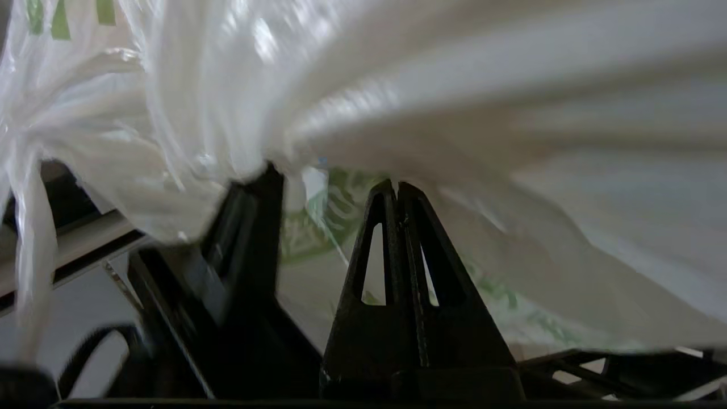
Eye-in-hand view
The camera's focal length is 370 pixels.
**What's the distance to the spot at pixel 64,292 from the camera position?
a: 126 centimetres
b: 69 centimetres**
b

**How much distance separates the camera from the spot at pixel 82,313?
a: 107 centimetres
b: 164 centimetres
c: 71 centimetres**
c

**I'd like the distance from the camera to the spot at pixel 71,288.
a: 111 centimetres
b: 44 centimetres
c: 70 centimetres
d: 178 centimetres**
c

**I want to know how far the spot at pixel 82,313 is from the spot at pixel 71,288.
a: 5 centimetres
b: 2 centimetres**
a

